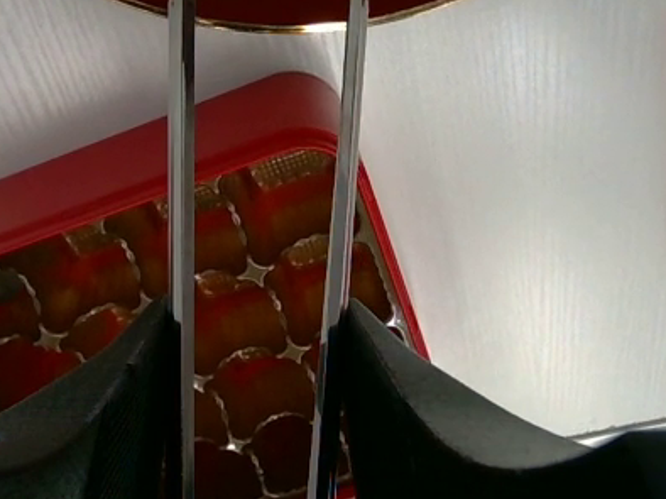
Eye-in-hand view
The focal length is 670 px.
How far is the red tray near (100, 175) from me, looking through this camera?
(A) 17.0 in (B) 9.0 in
B
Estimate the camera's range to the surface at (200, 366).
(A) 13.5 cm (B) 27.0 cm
B
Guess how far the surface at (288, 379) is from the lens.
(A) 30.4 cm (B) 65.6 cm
A
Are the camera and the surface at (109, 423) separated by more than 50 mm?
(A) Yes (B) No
A
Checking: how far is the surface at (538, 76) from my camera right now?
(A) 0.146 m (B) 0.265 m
B
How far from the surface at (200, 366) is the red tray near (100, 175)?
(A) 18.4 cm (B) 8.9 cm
B
